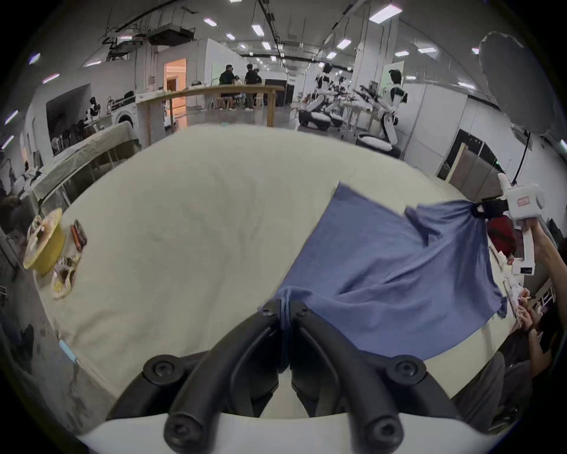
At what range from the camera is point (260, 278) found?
0.698 feet

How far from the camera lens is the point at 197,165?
1.424ft

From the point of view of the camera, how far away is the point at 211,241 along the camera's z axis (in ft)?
0.804

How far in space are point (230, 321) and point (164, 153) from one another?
0.671 meters

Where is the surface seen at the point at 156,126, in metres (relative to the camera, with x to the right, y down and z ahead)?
(-1.756, -1.383, 1.595)

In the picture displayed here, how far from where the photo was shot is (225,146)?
1.877 feet

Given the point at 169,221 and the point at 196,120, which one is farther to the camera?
the point at 196,120

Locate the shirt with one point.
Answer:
(390, 270)

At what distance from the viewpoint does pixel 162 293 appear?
0.565ft

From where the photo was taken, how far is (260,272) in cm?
21.8

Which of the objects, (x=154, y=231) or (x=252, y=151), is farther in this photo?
(x=252, y=151)

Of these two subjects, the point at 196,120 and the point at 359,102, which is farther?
the point at 196,120

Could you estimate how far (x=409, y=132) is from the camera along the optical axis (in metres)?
2.372

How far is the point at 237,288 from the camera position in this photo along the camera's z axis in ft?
0.650

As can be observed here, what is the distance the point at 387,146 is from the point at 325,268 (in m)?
2.604

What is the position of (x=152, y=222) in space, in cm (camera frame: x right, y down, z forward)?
(-24.9, -1.0, 25.7)

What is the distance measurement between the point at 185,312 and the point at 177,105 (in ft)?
25.357

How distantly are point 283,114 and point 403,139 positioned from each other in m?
3.633
